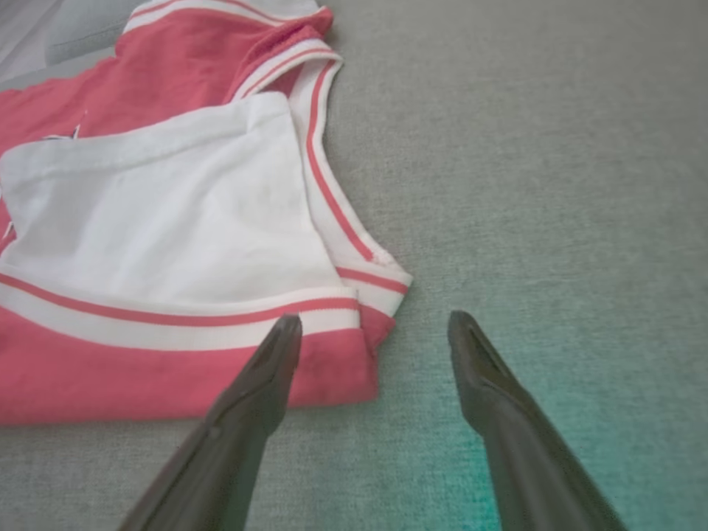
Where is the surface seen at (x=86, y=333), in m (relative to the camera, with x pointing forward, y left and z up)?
(0.135, 0.099, -0.025)

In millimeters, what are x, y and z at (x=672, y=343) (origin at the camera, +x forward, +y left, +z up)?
(107, -101, -24)

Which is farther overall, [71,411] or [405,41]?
[405,41]

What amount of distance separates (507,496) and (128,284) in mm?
145

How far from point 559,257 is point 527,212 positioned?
0.022 meters

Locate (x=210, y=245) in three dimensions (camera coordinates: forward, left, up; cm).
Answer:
(14.3, 5.5, 0.8)

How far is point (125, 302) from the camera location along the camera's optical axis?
13.8 cm

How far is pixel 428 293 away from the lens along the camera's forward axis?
12.9 centimetres

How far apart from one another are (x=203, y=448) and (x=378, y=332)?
6.7 centimetres

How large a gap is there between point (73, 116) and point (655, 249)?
313 mm

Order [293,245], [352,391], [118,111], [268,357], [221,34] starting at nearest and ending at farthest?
[268,357] → [352,391] → [293,245] → [118,111] → [221,34]

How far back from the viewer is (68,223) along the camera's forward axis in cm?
15.9

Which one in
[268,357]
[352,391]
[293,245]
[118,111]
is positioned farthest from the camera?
[118,111]

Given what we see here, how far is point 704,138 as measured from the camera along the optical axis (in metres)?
0.144

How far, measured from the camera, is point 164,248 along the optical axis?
14.6cm

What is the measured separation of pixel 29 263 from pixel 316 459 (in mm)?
147

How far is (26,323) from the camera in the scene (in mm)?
141

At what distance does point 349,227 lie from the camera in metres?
0.143

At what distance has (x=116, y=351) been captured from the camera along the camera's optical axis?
0.130 metres

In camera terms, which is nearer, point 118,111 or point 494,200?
point 494,200

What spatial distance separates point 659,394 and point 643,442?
0.016 meters

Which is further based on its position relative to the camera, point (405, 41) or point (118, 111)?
point (405, 41)

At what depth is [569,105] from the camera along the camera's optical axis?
166 millimetres
